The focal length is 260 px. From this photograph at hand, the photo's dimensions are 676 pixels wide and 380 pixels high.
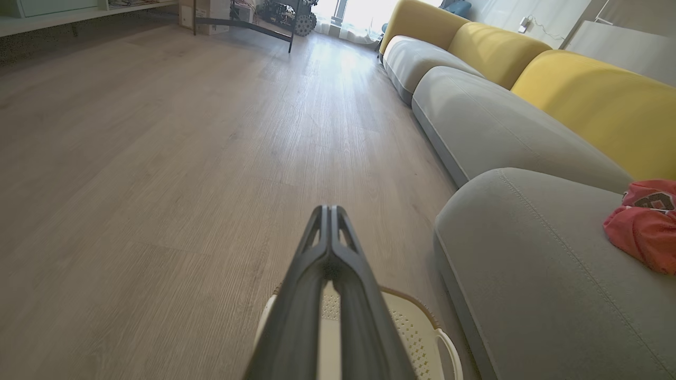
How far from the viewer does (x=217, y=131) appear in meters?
0.983

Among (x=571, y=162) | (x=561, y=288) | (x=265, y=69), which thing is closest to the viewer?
(x=561, y=288)

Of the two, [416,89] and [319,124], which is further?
[416,89]

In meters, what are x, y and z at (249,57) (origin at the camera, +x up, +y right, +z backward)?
(0.869, -0.602, -1.788)

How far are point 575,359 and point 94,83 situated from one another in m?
1.601

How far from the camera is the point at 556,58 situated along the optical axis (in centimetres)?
142.5

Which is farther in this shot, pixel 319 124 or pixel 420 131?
pixel 420 131

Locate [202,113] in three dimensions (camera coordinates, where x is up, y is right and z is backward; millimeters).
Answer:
(280, -543, -1048)

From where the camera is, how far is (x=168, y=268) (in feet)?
1.759

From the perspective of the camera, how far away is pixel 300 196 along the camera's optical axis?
82.3 cm

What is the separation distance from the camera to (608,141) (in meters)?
1.038

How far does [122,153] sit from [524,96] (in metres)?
1.996

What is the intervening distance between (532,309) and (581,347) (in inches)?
3.04

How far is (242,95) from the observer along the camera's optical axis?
128.0cm

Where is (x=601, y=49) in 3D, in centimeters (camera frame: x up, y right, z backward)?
(80.5, 159.9, -146.6)

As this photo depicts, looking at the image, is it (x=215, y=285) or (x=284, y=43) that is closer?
(x=215, y=285)

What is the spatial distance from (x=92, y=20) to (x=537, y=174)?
2.441 meters

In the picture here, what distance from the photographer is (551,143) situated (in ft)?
2.746

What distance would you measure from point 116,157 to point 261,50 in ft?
5.178

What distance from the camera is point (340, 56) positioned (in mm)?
2589

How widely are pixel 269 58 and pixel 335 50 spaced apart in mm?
1077

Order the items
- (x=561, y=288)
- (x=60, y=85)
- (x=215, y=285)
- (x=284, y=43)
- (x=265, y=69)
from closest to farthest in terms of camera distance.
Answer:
(x=561, y=288), (x=215, y=285), (x=60, y=85), (x=265, y=69), (x=284, y=43)

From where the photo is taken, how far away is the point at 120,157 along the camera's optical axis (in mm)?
743
